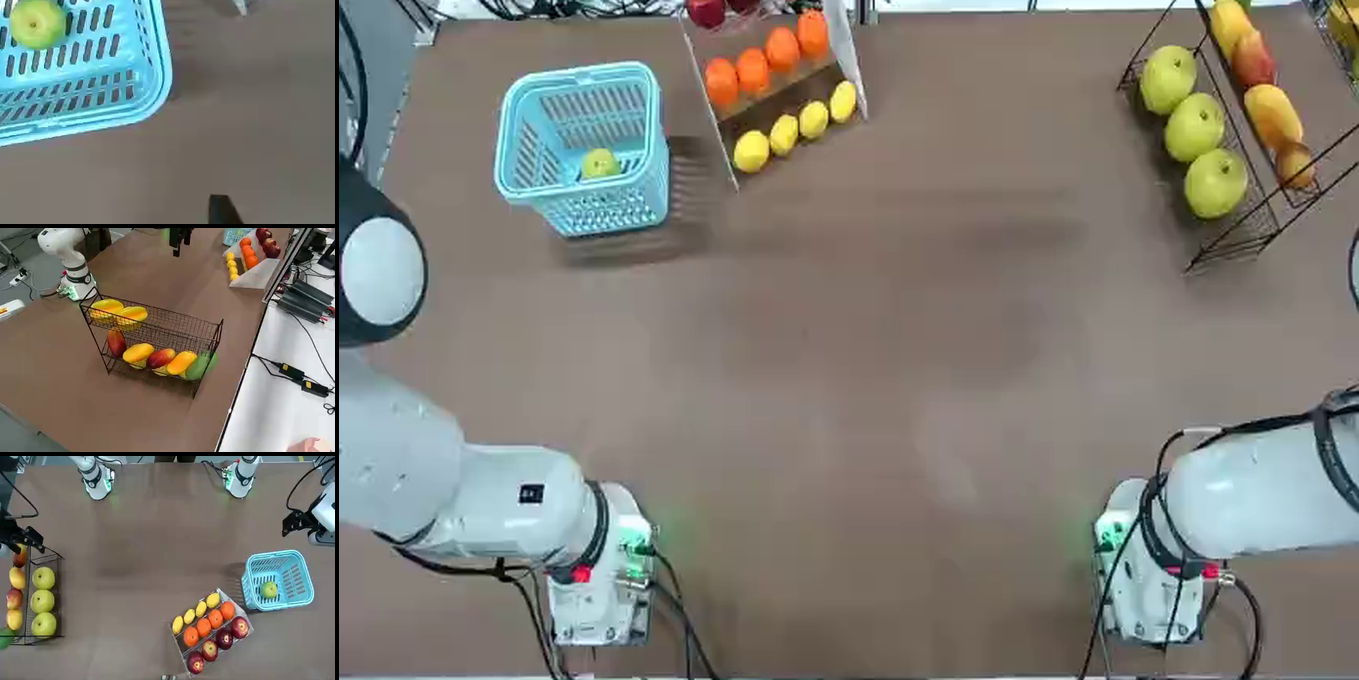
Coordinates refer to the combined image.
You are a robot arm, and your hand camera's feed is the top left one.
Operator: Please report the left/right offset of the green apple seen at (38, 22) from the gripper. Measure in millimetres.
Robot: 115 millimetres to the left
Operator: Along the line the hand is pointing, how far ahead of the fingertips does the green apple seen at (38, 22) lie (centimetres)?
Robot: 40 centimetres
